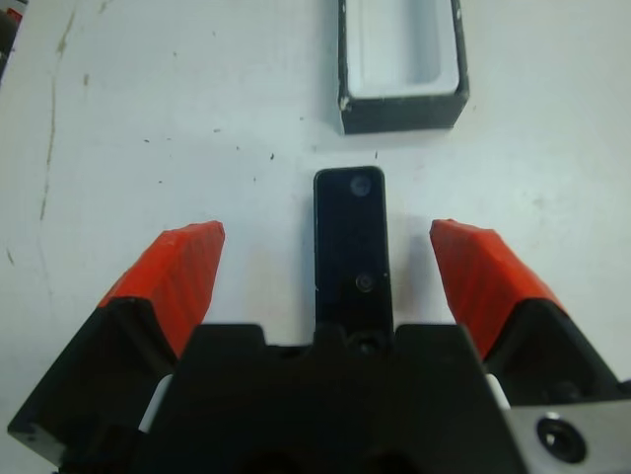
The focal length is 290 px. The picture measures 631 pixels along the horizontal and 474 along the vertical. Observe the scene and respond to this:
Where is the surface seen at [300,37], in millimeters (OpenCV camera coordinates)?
(-13, -110, 148)

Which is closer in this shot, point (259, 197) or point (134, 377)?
point (134, 377)

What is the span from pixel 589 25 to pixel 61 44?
0.922 feet

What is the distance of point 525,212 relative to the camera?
12.4 cm

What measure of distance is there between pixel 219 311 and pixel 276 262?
1.29 inches

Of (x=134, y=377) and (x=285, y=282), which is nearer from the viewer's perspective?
(x=134, y=377)

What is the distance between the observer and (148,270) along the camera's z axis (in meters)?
0.081

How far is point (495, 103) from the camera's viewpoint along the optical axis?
13.3cm

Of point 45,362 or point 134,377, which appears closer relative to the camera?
point 134,377

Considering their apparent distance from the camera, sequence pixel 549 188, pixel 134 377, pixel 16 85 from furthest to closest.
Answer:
pixel 16 85
pixel 549 188
pixel 134 377

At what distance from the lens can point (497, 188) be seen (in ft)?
0.415

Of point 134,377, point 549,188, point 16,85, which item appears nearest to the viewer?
point 134,377

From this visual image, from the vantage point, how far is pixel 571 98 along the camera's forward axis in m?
0.130

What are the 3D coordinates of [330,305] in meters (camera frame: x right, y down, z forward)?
(0.002, 0.019, 0.110)

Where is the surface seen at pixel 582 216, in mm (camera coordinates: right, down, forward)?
(108, -16, 122)

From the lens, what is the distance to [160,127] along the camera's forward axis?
0.480 ft

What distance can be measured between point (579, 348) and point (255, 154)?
134 mm

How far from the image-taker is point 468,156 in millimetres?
130

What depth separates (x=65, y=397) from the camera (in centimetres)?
5.5

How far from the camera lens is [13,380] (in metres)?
0.131

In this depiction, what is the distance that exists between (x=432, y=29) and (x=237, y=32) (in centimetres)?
9.8

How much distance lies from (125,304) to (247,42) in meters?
0.145

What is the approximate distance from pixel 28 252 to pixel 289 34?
0.556ft
